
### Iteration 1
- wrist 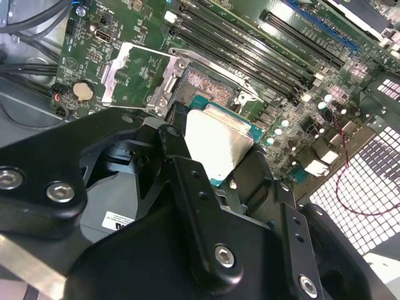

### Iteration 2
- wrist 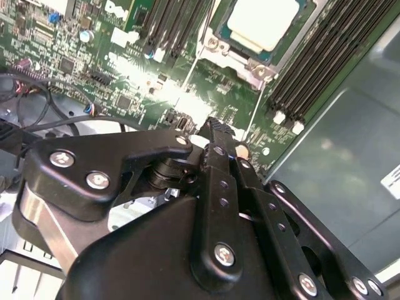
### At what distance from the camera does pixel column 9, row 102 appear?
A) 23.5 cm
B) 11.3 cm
A

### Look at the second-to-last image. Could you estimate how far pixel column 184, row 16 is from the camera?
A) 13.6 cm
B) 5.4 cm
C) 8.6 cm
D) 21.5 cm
D

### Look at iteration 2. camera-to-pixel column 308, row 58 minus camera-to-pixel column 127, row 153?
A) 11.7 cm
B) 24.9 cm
A

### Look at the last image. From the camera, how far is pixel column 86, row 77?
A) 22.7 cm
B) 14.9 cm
A

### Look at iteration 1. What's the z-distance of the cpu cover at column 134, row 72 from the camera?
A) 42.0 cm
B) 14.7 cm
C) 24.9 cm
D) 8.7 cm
C

